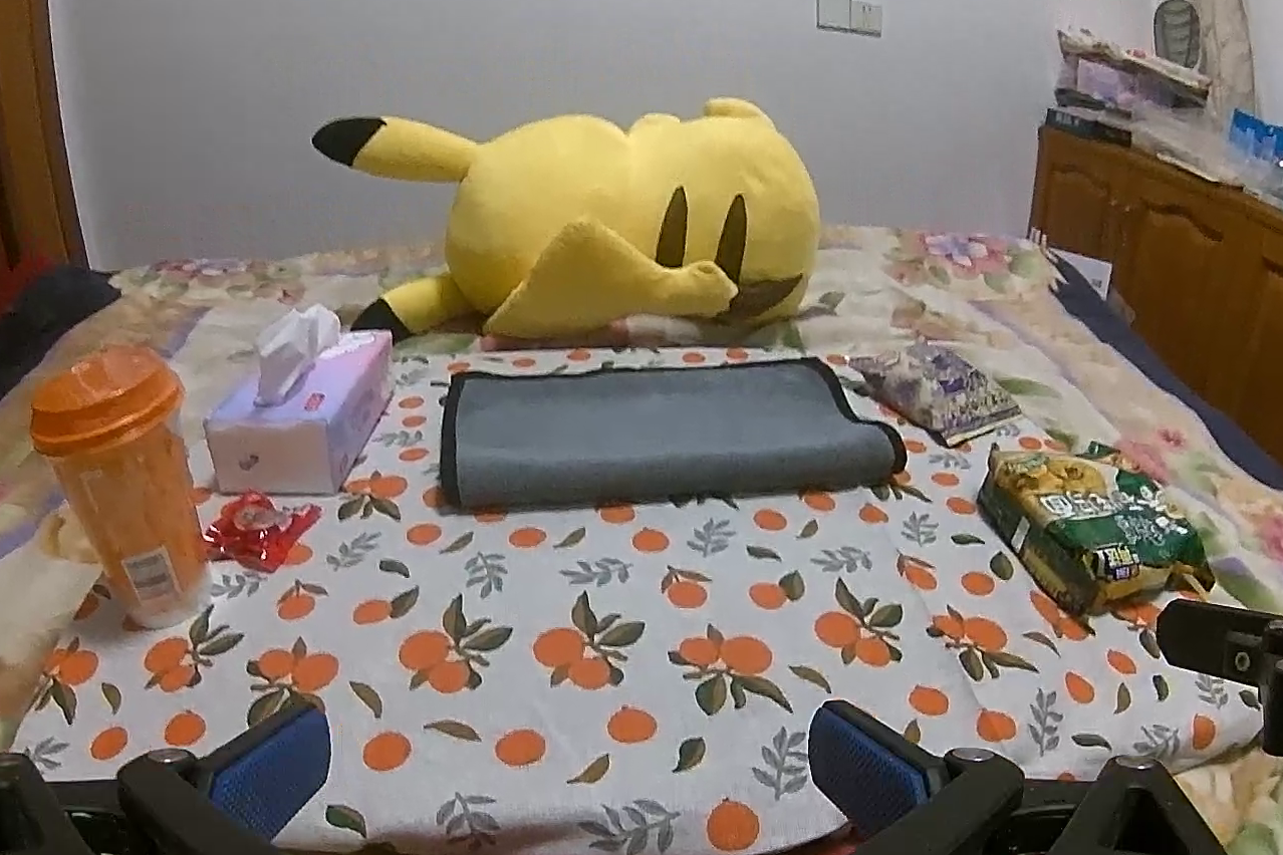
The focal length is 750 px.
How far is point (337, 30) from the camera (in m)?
1.365
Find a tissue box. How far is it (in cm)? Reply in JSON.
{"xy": [302, 445], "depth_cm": 44.5}
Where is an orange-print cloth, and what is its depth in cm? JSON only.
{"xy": [597, 684], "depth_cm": 33.3}
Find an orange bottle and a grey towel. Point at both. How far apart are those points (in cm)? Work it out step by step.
Orange bottle: at (106, 432), depth: about 28.7 cm
Grey towel: at (759, 426), depth: about 50.1 cm
Gap in the image plane: about 33.8 cm
Depth gap = 50.1 - 28.7 = 21.4 cm
Distance = sqrt(gap in the image plane^2 + depth gap^2) = sqrt(33.8^2 + 21.4^2) = 40.0 cm
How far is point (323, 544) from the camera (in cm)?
42.3
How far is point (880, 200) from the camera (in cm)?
165.8
